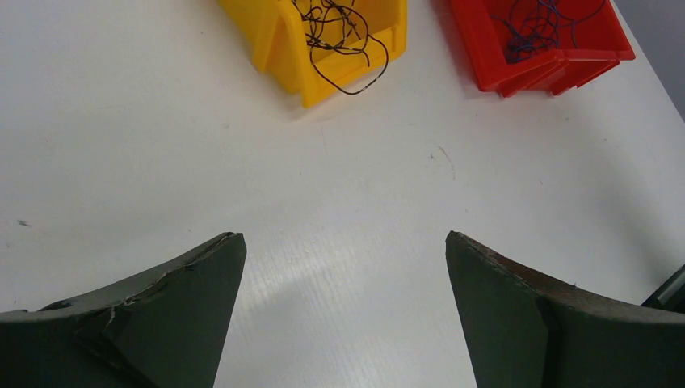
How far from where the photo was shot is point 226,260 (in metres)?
0.13

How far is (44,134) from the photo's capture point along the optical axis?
0.21 meters

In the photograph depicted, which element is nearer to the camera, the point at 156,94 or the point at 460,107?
the point at 156,94

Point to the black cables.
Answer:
[335, 32]

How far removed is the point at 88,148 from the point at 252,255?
0.12 metres

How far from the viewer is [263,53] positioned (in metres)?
0.26

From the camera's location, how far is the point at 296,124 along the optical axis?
0.28 m

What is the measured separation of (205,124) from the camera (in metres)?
0.25

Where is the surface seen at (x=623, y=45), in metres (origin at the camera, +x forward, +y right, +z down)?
(0.373, 0.297, -0.164)

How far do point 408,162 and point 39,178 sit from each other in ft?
0.86

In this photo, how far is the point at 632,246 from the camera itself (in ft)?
1.30

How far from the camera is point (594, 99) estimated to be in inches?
17.83

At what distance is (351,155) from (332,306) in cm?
12.1

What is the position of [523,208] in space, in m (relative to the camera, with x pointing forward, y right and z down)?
(0.349, 0.176, 0.010)

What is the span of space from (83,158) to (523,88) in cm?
39.3

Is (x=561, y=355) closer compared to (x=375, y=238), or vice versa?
(x=561, y=355)

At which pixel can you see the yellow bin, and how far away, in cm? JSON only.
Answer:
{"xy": [275, 40], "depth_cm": 24.5}

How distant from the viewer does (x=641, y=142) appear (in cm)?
46.6

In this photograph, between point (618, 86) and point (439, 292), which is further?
point (618, 86)
